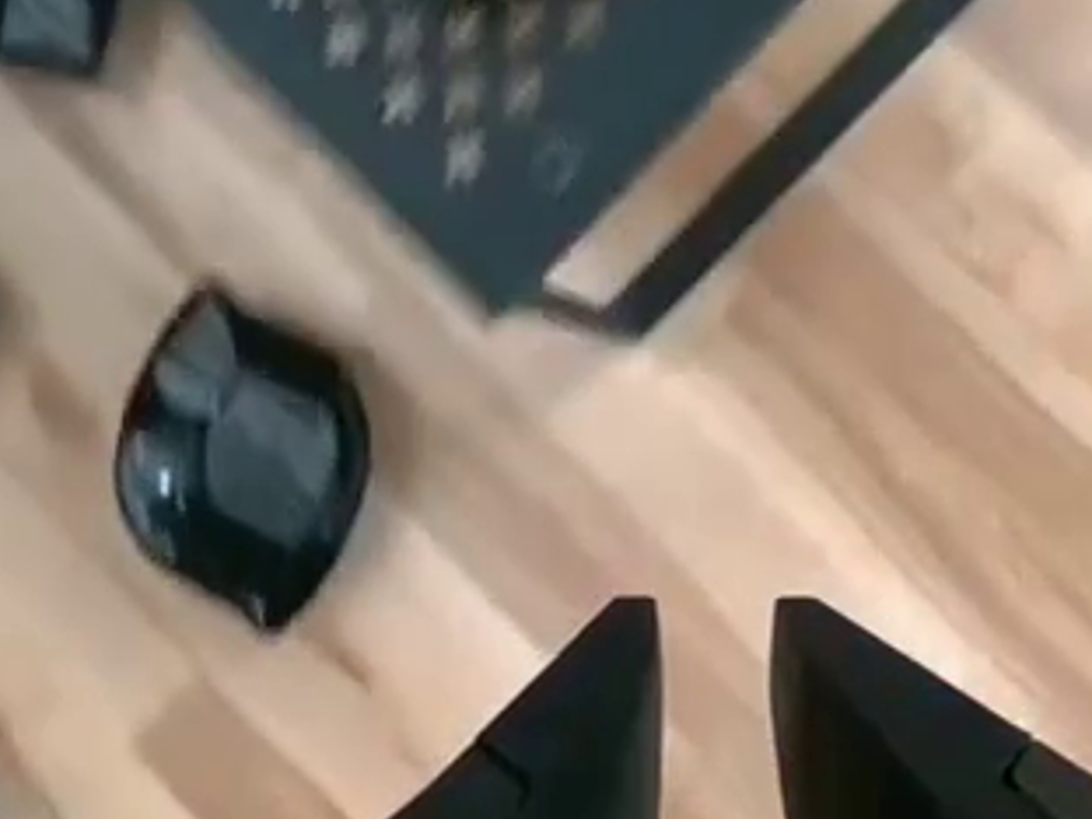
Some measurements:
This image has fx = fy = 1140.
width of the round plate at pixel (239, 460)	8.0cm.
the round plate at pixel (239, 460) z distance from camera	35.5cm.
